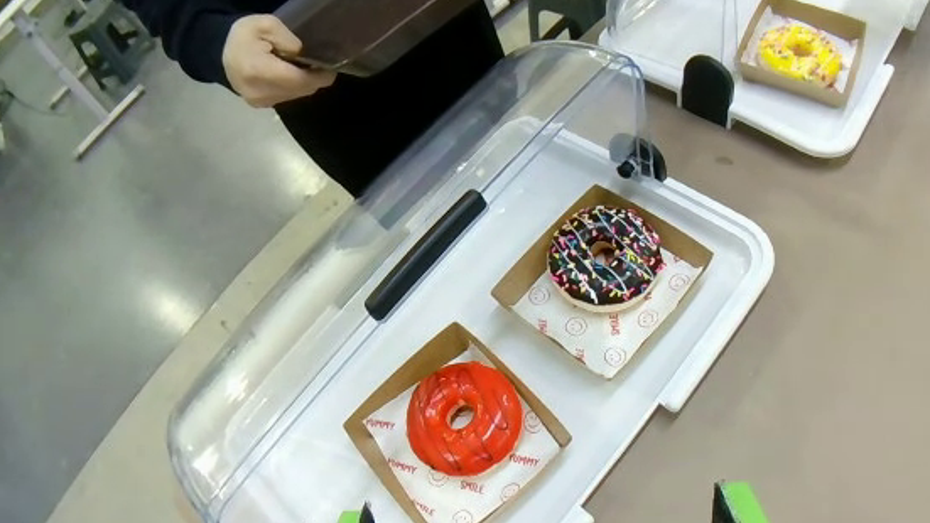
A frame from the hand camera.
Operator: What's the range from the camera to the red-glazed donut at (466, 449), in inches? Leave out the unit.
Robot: 18
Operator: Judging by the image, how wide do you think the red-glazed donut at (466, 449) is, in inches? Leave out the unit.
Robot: 4
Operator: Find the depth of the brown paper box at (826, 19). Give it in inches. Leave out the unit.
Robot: 23
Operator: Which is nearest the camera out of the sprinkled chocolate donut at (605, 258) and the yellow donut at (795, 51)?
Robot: sprinkled chocolate donut
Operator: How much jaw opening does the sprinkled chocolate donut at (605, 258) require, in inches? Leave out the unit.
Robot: 4
